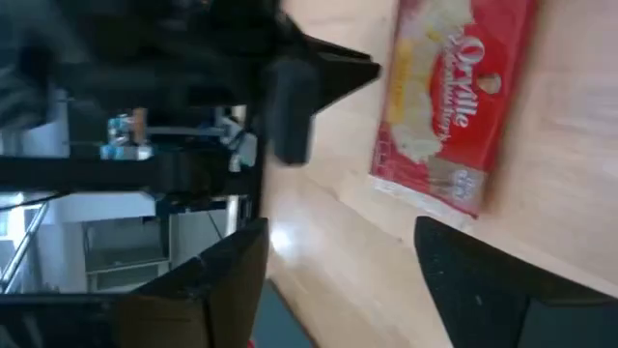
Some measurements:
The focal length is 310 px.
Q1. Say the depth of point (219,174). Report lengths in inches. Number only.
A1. 19.5

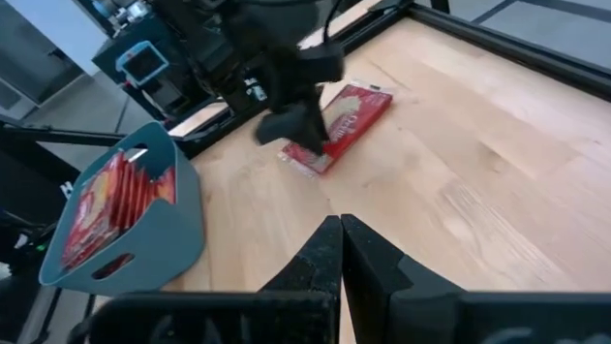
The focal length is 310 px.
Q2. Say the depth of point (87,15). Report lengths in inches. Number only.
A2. 155.5

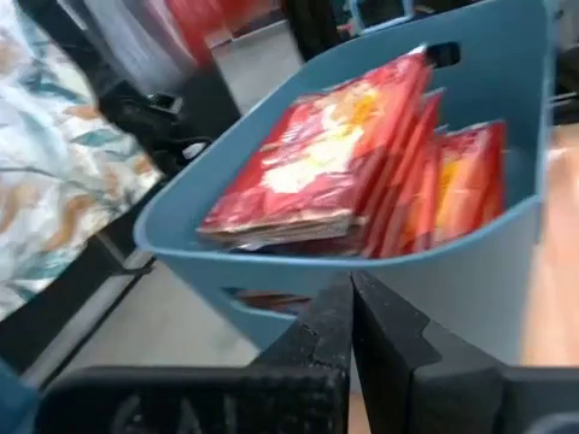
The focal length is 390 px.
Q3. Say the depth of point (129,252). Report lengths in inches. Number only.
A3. 87.1

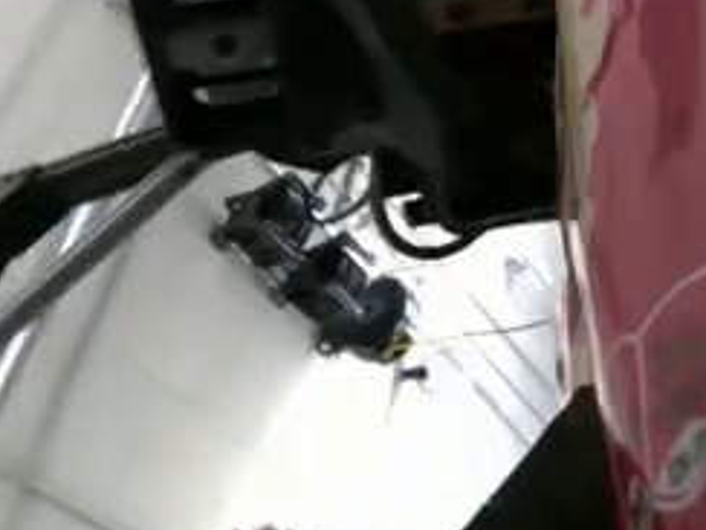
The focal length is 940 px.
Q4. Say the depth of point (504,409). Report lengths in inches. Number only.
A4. 144.8

